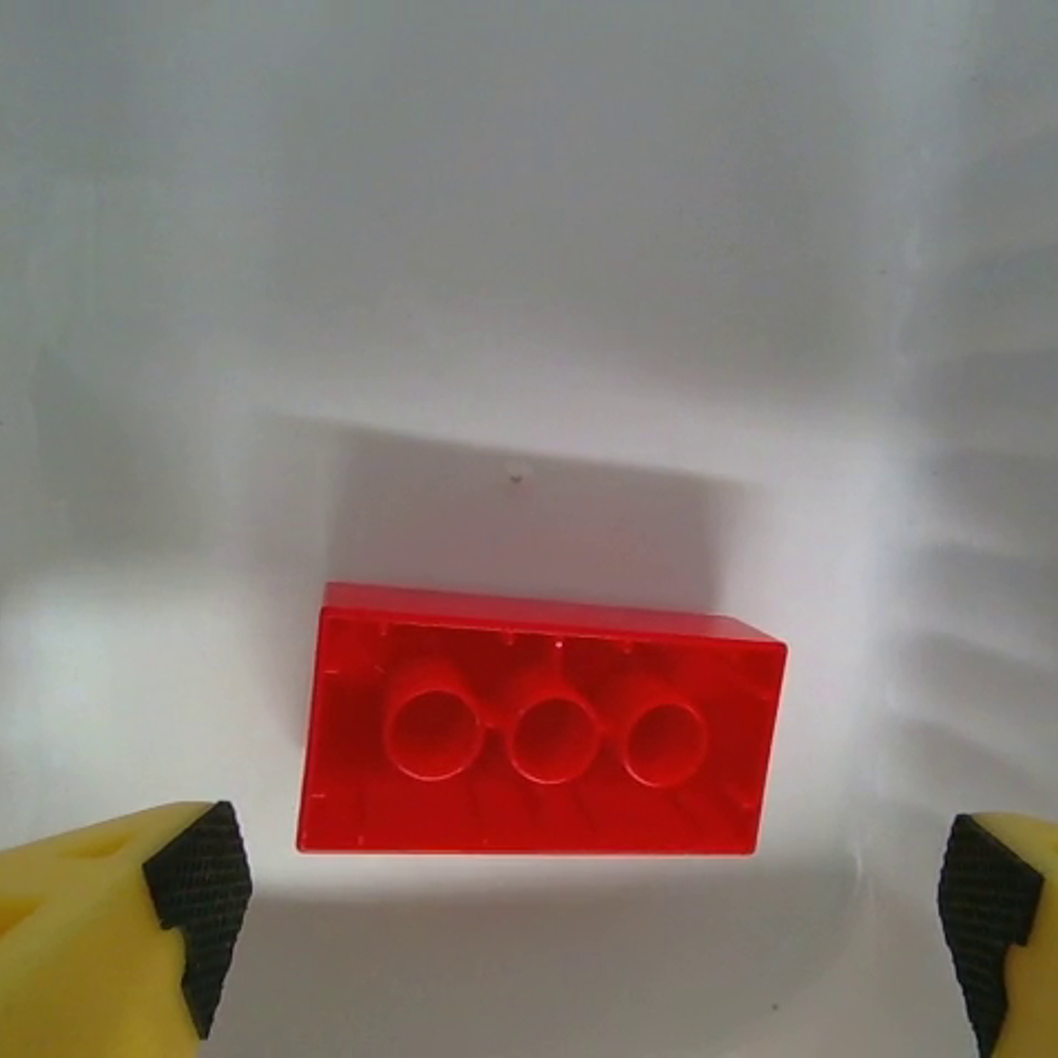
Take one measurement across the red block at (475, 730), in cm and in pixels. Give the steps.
Real size ≈ 6.3 cm
Opposite edges: (310, 716), (766, 756)
Apparent size = √((766 − 310)² + (756 − 716)²) = 458 px
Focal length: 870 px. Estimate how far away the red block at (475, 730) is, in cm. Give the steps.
Distance = focal length × real size ÷ apparent size = 870 × 6.3 ÷ 458 = 12.0 cm
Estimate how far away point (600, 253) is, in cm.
13.0
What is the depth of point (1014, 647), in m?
0.122
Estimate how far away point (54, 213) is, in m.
0.110
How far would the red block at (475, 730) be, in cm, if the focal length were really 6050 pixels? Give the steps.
Distance = focal length × real size ÷ apparent size = 6050 × 6.3 ÷ 458 = 83.2 cm
